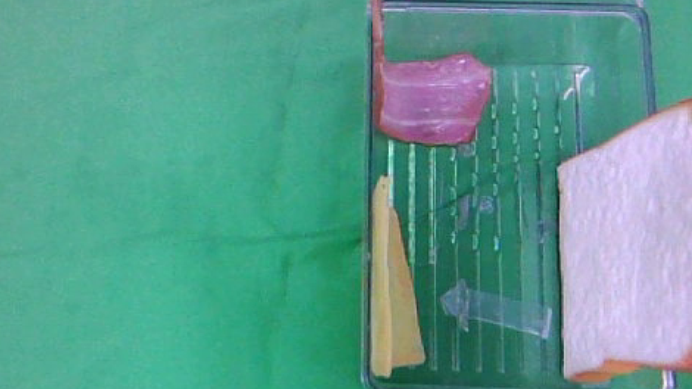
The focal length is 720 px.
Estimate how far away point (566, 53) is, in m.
0.389
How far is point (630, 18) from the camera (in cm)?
35.5
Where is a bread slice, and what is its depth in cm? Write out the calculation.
Position in the image: (661, 224)
Endpoints: (660, 112), (665, 367)
Size in pixels = √((665 - 660)² + (367 - 112)²) = 255 px
Actual size ≈ 10.3 cm
Depth = focal length · actual size / size in pixels = 720 · 10.3 / 255 = 29.1 cm
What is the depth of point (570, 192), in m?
0.363
